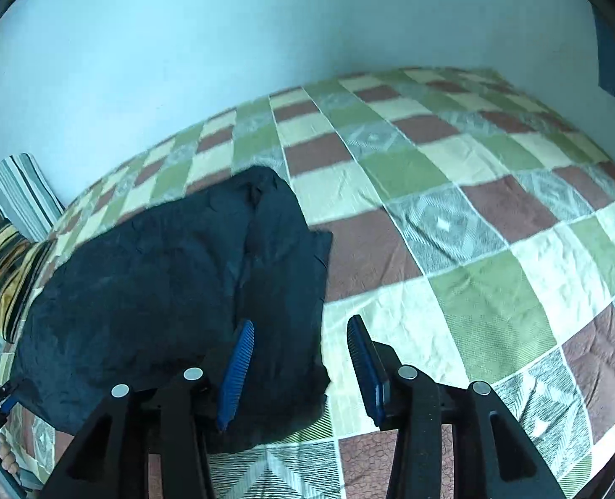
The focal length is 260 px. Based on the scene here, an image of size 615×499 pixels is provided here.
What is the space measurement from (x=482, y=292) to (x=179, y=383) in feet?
0.709

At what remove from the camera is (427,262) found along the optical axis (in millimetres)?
213

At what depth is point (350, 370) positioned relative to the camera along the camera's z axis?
166 mm

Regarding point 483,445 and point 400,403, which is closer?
point 483,445

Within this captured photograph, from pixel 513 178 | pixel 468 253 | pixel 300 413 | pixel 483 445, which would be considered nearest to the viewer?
pixel 483 445

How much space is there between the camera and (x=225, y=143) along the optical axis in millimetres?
505

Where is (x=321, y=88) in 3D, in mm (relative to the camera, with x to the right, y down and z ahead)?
(40, -433, 594)

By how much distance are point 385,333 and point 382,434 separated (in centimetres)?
7.6

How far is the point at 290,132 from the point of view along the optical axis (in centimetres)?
45.6

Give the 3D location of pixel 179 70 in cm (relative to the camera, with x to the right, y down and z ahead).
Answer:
(-39.0, -56.1, 58.2)

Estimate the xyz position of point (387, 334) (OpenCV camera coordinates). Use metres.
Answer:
(0.061, 0.063, 0.180)

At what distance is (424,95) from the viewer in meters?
0.457

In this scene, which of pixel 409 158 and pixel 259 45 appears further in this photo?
pixel 259 45

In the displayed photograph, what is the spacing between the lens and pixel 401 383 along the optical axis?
7.0 centimetres

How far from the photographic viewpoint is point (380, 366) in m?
0.078

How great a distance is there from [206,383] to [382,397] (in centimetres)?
5.6

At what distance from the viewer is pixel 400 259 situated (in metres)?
0.223

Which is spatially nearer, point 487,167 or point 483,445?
point 483,445

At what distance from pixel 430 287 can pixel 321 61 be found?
2.427 ft

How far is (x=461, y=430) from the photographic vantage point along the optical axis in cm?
5.4

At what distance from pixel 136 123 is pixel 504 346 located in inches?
40.89

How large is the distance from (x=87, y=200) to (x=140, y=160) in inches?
10.65

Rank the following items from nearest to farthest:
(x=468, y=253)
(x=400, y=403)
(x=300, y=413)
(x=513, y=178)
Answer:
1. (x=400, y=403)
2. (x=300, y=413)
3. (x=468, y=253)
4. (x=513, y=178)
